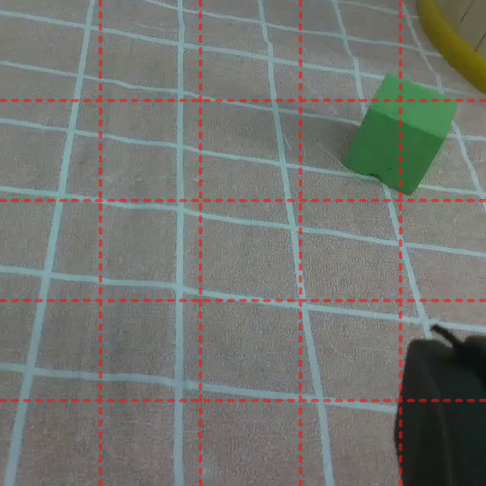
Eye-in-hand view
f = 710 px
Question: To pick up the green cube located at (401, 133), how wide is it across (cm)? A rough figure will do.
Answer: 4 centimeters.

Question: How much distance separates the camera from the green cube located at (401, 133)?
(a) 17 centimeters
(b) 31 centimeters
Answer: (b) 31 centimeters

